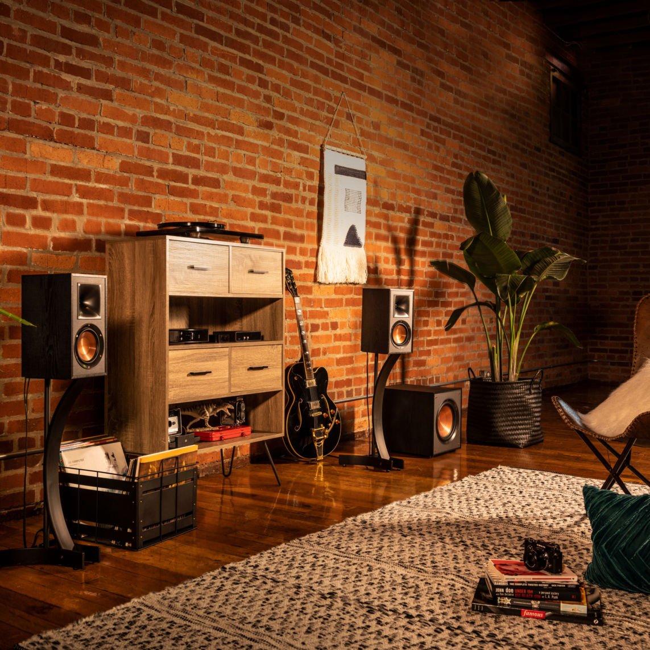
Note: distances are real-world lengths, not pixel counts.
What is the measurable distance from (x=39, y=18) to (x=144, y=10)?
62 cm

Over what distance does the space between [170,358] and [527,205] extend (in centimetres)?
533

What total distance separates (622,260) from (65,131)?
7.28 meters

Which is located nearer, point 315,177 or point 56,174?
point 56,174

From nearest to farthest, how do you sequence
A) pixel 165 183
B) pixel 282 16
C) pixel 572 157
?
pixel 165 183 → pixel 282 16 → pixel 572 157

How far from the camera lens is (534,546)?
2230 millimetres

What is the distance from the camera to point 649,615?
7.16 ft

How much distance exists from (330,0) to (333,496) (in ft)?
10.3

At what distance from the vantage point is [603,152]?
9055 mm

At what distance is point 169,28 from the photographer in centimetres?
376

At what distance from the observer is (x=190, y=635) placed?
202cm

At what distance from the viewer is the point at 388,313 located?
4.24 meters

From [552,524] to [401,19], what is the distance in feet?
13.0

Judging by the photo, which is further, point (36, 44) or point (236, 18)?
point (236, 18)

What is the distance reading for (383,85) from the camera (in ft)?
17.8

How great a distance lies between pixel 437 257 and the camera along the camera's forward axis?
6133 millimetres

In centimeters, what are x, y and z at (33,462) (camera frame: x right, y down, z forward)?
(-122, 58, 320)

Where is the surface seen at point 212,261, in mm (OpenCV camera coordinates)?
(-491, -279, 3344)

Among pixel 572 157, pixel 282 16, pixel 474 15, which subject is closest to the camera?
pixel 282 16

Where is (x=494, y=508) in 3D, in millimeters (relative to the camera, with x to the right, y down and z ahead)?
(744, 804, 3354)

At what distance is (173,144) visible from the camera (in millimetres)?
3811

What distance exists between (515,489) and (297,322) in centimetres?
153

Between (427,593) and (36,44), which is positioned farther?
(36,44)
